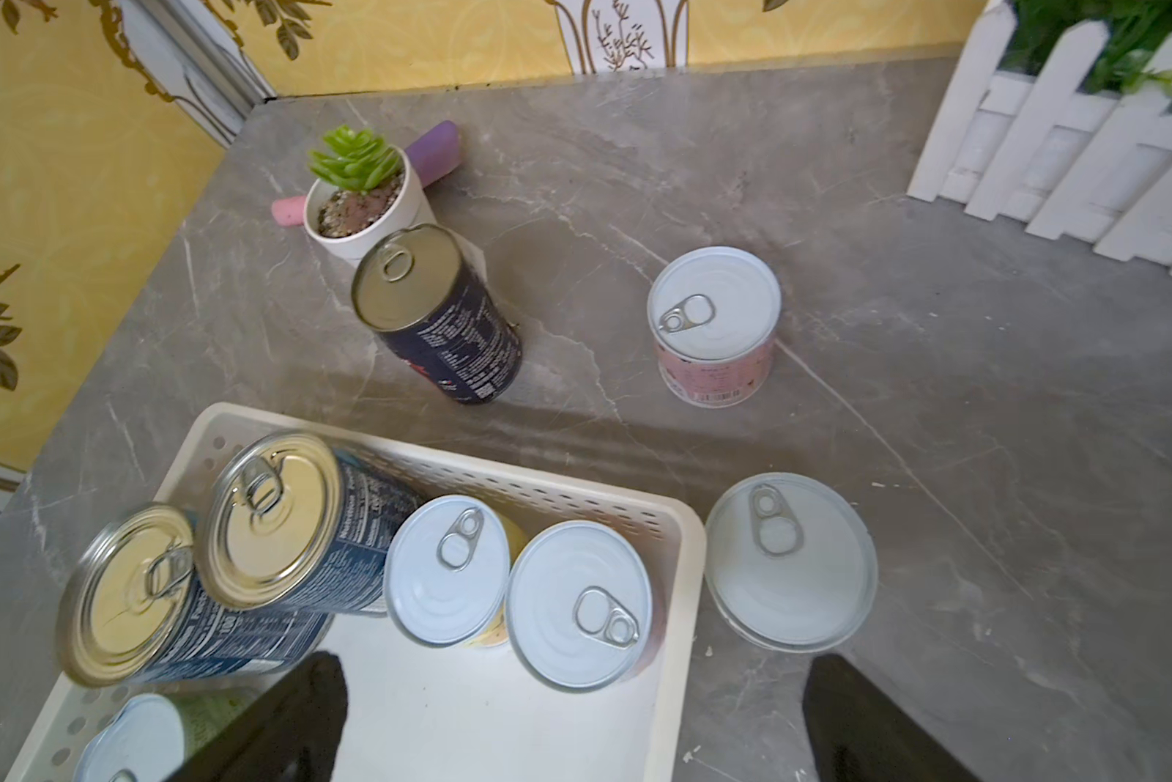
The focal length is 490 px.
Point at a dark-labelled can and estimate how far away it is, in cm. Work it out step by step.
Location: (420, 295)
Endpoints: (389, 347), (486, 290)
Size in pixels = √((486 − 389)² + (347 − 290)²) = 113 px
Actual size ≈ 7.0 cm
Depth = focal length × actual size / size in pixels = 490 × 7.0 / 113 = 30.4 cm
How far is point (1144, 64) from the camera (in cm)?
23.0
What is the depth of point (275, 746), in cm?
7.9
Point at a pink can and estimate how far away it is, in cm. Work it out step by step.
Location: (713, 298)
Endpoints: (648, 315), (773, 336)
Size in pixels = √((773 − 648)² + (336 − 315)²) = 127 px
Actual size ≈ 7.2 cm
Depth = focal length × actual size / size in pixels = 490 × 7.2 / 127 = 27.8 cm
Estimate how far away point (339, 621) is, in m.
0.34
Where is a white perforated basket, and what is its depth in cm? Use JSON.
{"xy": [469, 750], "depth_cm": 28.9}
